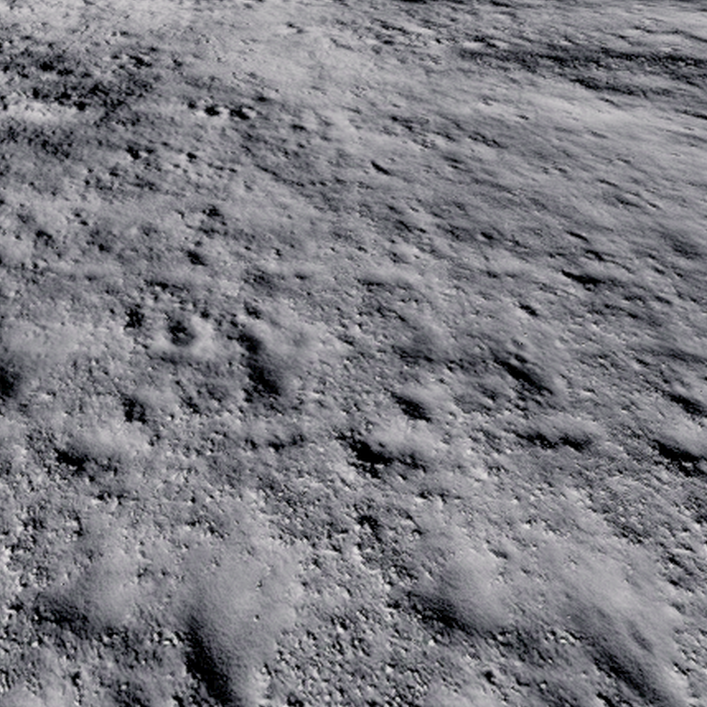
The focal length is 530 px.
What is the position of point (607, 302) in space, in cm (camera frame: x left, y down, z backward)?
(-466, -93, -962)

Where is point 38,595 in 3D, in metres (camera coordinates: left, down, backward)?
(3.49, 2.69, -5.86)

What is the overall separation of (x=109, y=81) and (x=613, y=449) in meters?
21.6

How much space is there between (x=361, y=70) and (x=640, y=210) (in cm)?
1330

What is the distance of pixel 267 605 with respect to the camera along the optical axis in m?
5.73

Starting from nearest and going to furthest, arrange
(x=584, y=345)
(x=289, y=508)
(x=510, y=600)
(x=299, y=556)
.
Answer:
(x=510, y=600), (x=299, y=556), (x=289, y=508), (x=584, y=345)

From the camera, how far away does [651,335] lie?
8.92 m

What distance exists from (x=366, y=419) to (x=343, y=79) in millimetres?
16654

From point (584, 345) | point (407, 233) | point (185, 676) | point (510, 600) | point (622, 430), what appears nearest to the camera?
point (185, 676)

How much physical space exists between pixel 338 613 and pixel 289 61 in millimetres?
22112

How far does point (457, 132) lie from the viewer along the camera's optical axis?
52.1 ft

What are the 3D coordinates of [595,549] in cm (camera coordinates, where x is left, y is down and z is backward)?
(-285, 231, -612)

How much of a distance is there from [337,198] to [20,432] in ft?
27.5

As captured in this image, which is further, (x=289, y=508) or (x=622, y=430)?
(x=622, y=430)

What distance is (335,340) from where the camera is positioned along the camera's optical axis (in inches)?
353

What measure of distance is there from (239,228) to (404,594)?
28.6ft

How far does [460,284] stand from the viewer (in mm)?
10114

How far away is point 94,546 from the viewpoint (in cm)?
628

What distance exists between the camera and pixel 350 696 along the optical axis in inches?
200

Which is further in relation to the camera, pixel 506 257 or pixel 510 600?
pixel 506 257

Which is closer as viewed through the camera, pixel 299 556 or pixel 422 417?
pixel 299 556

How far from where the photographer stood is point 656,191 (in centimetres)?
1284

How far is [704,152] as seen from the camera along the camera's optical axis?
47.7 ft
